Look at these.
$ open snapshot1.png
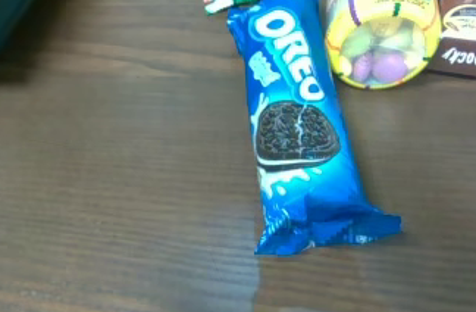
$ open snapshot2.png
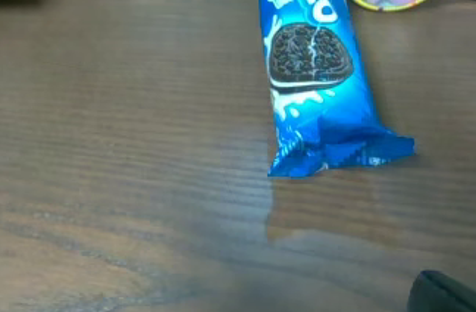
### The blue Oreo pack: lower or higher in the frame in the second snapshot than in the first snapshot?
Higher.

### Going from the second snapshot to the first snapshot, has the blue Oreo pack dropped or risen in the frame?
Dropped.

